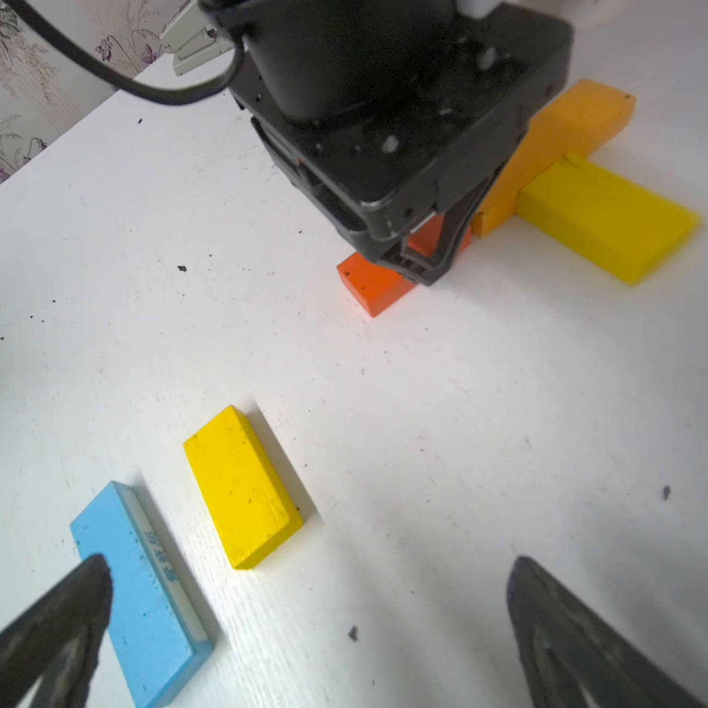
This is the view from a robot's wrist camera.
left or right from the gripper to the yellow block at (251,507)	left
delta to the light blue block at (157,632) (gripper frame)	left by 5.6 cm; down by 7.3 cm; forward by 3.0 cm
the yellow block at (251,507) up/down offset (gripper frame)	down by 3.9 cm
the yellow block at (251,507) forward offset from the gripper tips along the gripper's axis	5.7 cm
